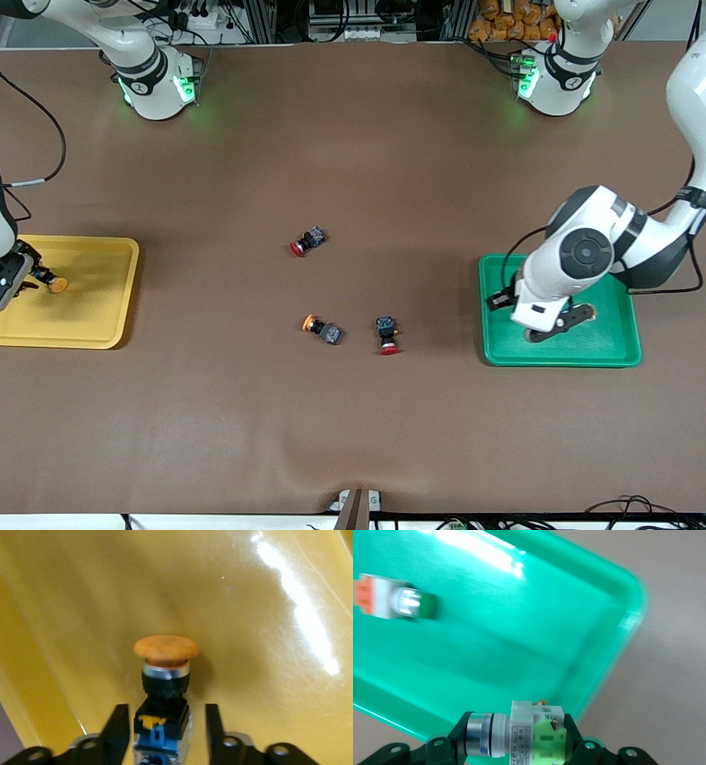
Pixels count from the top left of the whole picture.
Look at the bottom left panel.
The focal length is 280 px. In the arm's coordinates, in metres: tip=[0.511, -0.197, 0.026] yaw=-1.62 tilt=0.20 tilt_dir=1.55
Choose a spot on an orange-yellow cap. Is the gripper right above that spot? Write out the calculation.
Orange-yellow cap: at (167, 648)
Where the gripper would land: (166, 718)
Gap right in the image ~ 0.000 m
Gap up in the image ~ 0.041 m
Image right, in the arm's axes = (cos(yaw), sin(yaw)) = (cos(-1.62), sin(-1.62)) = (-0.049, -0.999)
Image up, in the arm's axes = (-sin(yaw), cos(yaw)) = (0.999, -0.049)
Move = gap right * image right + gap up * image up = 0.000 * (-0.049, -0.999) + 0.041 * (0.999, -0.049) = (0.041, -0.002) m
Goal = tip + move = (0.511, -0.197) + (0.041, -0.002) = (0.552, -0.199) m
Length of the move = sqrt(0.041**2 + (-0.002)**2) = 0.041 m
Lined up (within 0.02 m)? 0.041 >= 0.02, so no
